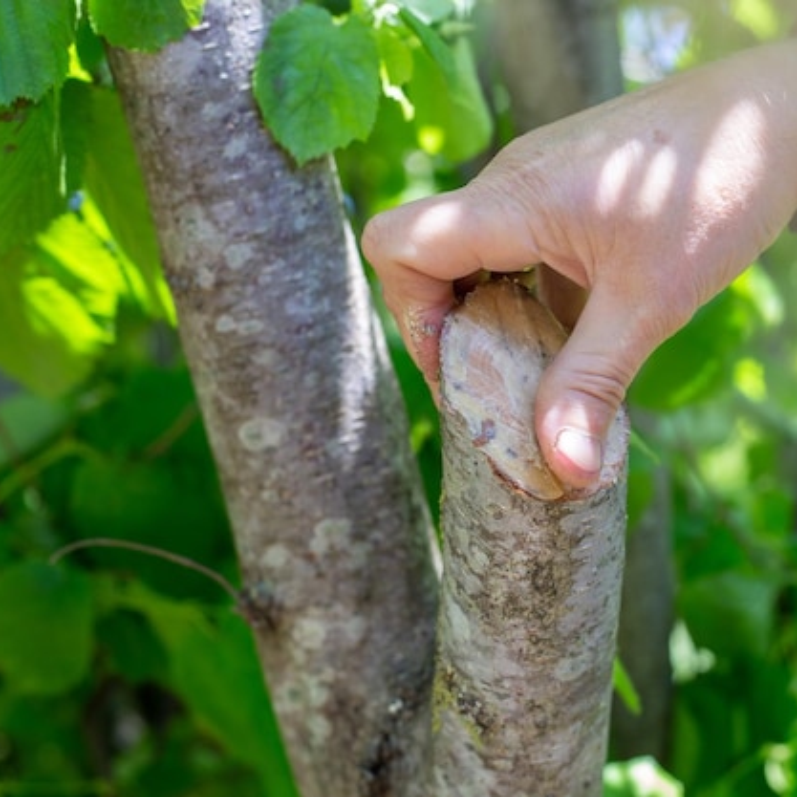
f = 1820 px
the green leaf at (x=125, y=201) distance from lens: 22.3 inches
